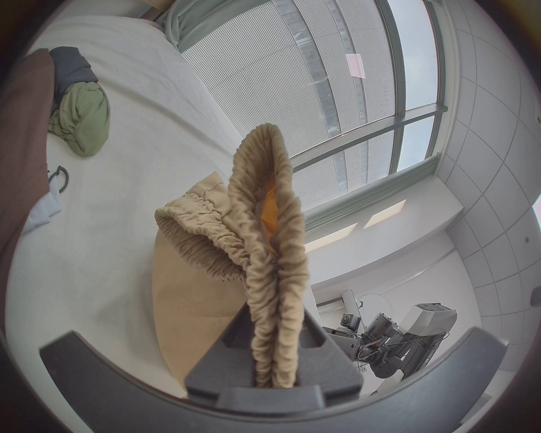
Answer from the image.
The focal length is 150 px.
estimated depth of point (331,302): 205.5 cm
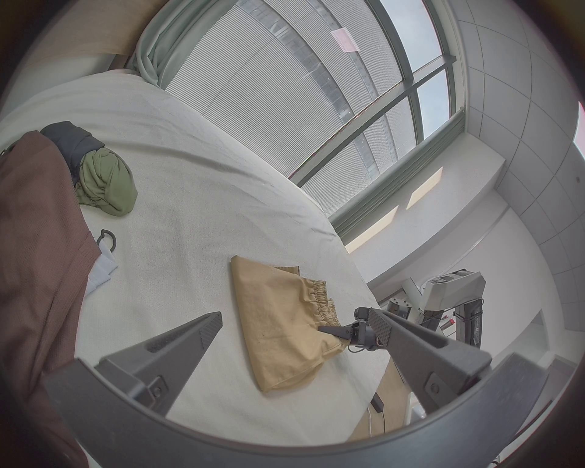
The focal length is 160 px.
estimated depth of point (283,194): 91.2 cm
